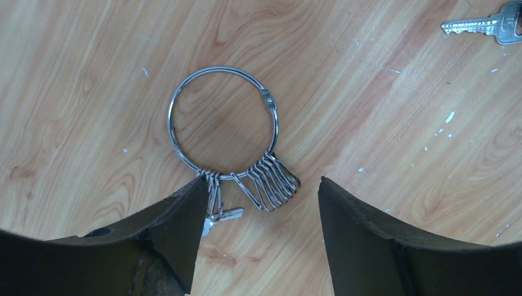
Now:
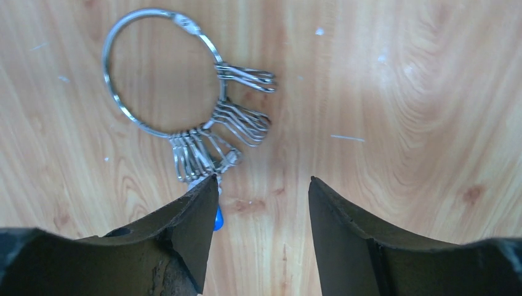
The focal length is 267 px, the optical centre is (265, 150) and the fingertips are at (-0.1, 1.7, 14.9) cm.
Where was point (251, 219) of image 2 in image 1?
[214, 269]
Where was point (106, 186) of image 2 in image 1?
[103, 171]
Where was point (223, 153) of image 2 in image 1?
[231, 208]
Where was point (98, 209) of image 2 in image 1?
[74, 185]
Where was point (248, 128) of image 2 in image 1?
[273, 190]
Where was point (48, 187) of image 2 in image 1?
[40, 138]
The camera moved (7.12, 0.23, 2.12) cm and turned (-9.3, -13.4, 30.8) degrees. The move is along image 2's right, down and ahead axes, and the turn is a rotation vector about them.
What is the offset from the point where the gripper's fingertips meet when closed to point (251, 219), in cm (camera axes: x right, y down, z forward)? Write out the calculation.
In image 1: (214, 269)
Lens distortion: small
Corrected for the turn = (214, 269) rotated by (9.3, 13.4, -30.8) degrees = (329, 215)
Shift in x = 329 − 251 = 78 px
Pixels from centre = 329 − 265 = 64 px
Depth = (focal length × move right − pixels from centre × move ahead) ÷ shift = (267 × 7.12 − 64 × 2.12) ÷ 78 = (1901.04 − 135.68) ÷ 78 = 1765.36 ÷ 78 = 22.6 cm
Right of the camera = (x − centre x) × depth ÷ focal length = (251 − 265) × 22.6 ÷ 267 = -1.2 cm
Down from the camera = (y − centre y) × depth ÷ focal length = (219 − 150) × 22.6 ÷ 267 = 5.8 cm
Offset = (right, down, depth) − fingertips = (-1.2, 5.8, 22.6) − (-0.1, 1.7, 14.9) = (-1.1, 4.1, 7.7) cm
Would the fingertips close on that exact spot? no
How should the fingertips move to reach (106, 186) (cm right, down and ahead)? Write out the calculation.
In image 1: (103, 171)
Lens distortion: small
Corrected for the turn = (103, 171) rotated by (9.3, 13.4, -30.8) degrees = (197, 185)
Shift in x = 197 − 106 = 91 px
Pixels from centre = 197 − 265 = -68 px
Depth = (focal length × move right − pixels from centre × move ahead) ÷ shift = (267 × 7.12 − (-68) × 2.12) ÷ 91 = (1901.04 − (-144.16)) ÷ 91 = 2045.2 ÷ 91 = 22.5 cm
Right of the camera ≈ -13.6 cm
Down from the camera ≈ 3.1 cm
Offset = (right, down, depth) − fingertips = (-13.6, 3.1, 22.5) − (-0.1, 1.7, 14.9) = (-13.5, 1.4, 7.6) cm
Would the fingertips close on that exact spot? no
